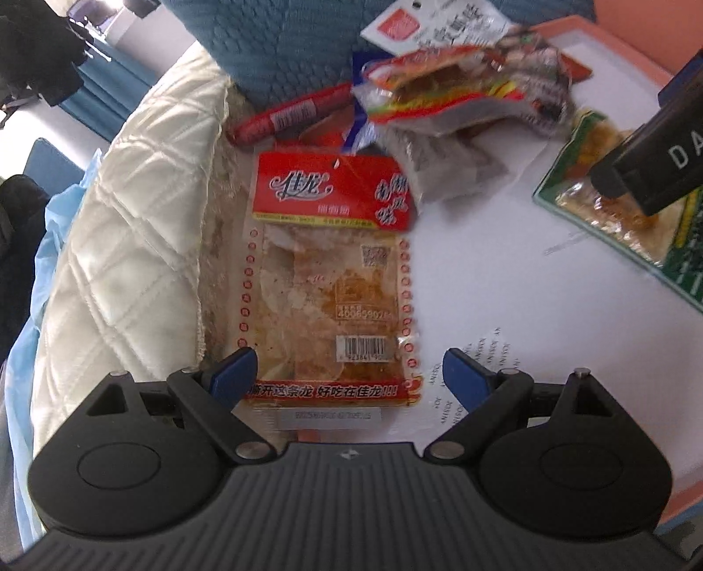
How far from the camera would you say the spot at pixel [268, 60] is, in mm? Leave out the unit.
235
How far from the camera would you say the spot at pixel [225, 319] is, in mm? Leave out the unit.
144
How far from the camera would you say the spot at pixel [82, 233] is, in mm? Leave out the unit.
164
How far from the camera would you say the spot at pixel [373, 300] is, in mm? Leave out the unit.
186
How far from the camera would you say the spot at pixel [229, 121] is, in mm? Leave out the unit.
207
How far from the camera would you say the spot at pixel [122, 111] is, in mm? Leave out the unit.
1445
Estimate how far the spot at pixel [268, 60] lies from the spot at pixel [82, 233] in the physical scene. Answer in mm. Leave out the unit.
208
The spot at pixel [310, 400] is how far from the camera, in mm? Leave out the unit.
154
